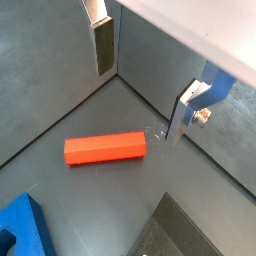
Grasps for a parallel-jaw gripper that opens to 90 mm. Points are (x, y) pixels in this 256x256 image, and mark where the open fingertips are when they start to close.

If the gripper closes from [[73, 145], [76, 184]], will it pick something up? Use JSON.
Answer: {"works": false, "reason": "off_balance"}

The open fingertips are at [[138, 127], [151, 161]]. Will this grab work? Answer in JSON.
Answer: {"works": false, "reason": "slips"}

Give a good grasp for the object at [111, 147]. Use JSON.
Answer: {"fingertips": [[94, 134], [97, 179]]}

